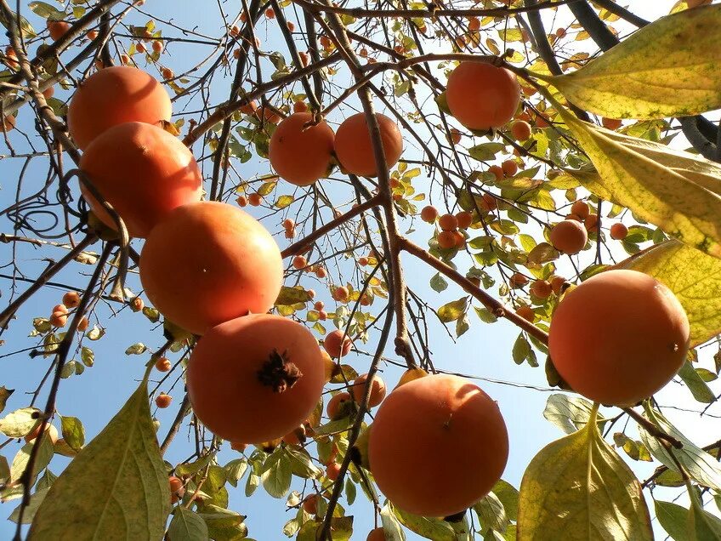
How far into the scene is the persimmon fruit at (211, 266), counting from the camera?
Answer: 11.6 in
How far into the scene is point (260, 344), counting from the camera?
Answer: 11.3 in
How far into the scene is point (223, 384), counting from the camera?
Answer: 11.3 in
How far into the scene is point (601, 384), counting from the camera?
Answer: 11.7 in
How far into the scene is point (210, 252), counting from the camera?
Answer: 11.7 in
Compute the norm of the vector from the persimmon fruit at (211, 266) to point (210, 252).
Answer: 0.3 in
